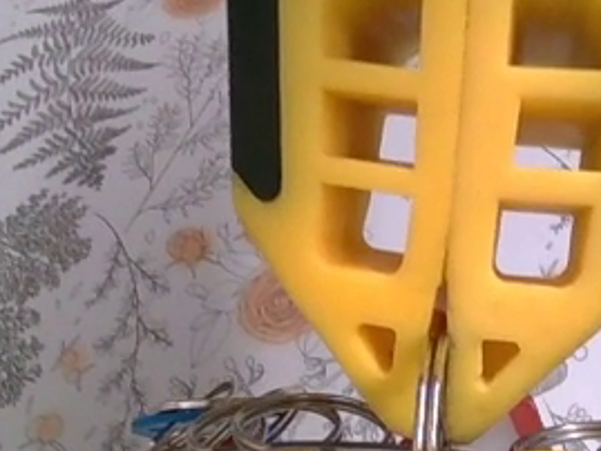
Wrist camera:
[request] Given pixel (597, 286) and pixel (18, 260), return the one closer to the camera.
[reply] Pixel (597, 286).
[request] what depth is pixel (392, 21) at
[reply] 10.0 cm.
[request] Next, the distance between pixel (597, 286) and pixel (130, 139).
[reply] 37.6 cm.
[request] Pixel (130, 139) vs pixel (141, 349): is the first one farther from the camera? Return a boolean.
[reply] True
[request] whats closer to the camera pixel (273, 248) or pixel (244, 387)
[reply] Pixel (273, 248).
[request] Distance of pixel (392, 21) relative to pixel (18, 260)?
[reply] 35.1 cm.
